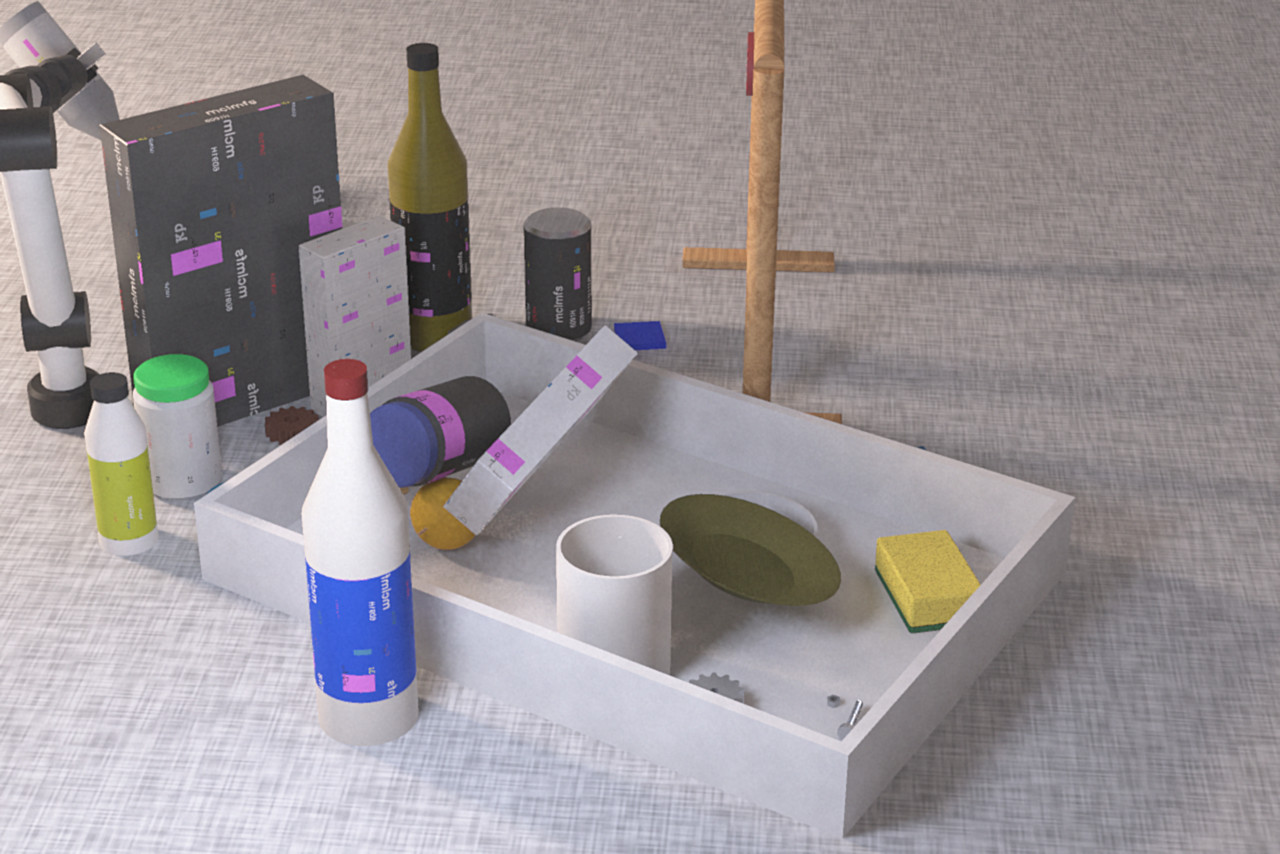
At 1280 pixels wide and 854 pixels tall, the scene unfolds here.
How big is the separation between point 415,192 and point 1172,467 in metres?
0.746

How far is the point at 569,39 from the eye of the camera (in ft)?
9.718

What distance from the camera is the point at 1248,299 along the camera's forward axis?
7.648 feet

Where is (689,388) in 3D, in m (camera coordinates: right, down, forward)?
(0.044, -0.034, 2.017)

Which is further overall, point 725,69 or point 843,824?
point 725,69

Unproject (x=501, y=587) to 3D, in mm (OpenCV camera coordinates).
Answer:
(-114, 132, 1864)

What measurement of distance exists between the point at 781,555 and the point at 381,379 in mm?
415

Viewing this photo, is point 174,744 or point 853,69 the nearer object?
point 174,744

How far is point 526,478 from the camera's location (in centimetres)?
187.0

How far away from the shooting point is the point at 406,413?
6.034 feet

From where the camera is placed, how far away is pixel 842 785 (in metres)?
1.579

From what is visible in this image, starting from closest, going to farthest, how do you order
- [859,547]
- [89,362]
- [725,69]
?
[859,547]
[89,362]
[725,69]

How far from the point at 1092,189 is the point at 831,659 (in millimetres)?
975

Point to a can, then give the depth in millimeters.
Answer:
(558, 272), 2191 millimeters

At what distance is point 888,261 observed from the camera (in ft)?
7.878

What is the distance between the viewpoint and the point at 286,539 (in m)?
1.794

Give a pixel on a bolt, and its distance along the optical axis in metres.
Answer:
(851, 721), 1.697 metres

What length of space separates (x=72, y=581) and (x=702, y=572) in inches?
20.93

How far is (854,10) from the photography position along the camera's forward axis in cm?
306.5
